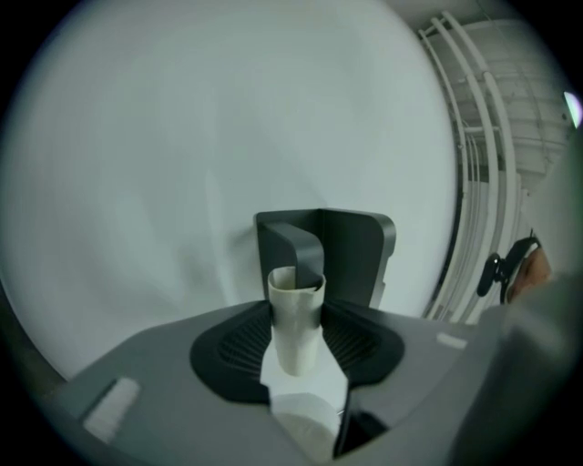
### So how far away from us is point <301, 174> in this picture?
15.0 cm

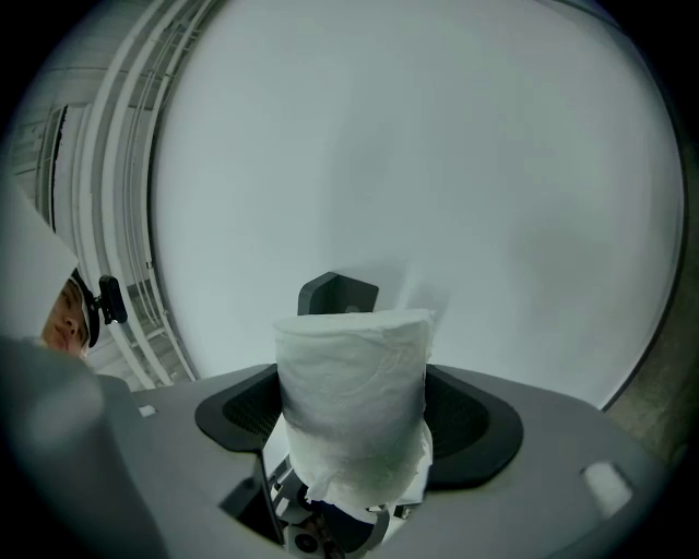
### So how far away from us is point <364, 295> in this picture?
28.4 cm

